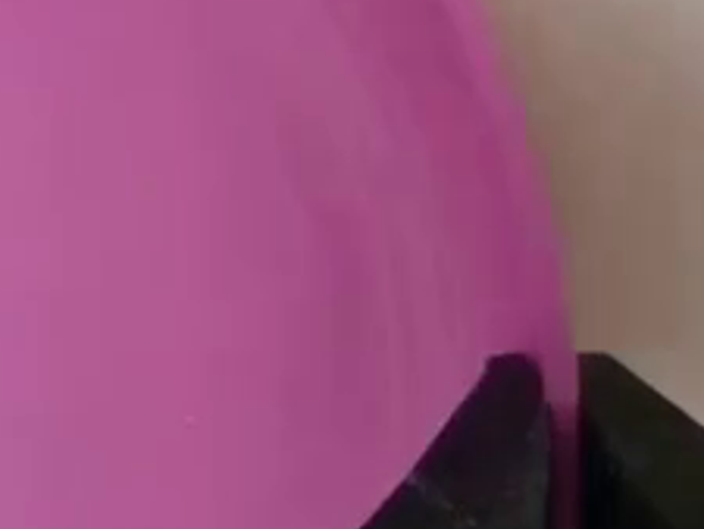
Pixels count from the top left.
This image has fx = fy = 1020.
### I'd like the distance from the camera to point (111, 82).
Point (111, 82) sits about 0.131 m away.

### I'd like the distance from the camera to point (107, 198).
Point (107, 198) sits about 0.133 m away.

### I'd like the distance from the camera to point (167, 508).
Point (167, 508) sits about 0.137 m away.

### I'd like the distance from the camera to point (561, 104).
Point (561, 104) sits about 0.126 m away.

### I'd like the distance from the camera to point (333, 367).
Point (333, 367) sits about 0.128 m away.

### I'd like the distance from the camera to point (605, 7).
Point (605, 7) sits about 0.123 m away.

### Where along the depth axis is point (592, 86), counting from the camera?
Looks like 0.125 m.

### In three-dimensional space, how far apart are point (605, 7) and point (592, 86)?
Just about 0.010 m.

